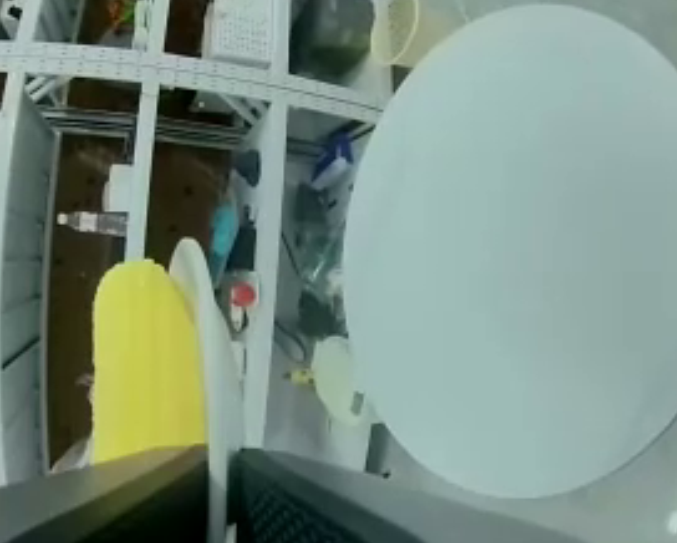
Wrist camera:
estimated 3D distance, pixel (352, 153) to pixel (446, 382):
125 centimeters
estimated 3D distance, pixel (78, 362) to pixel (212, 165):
115 centimeters
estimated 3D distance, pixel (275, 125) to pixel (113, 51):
57 centimeters
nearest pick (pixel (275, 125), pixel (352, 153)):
pixel (275, 125)
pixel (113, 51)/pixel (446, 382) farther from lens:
pixel (113, 51)
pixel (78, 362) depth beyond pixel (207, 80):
36 centimeters
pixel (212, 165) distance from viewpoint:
170 centimeters
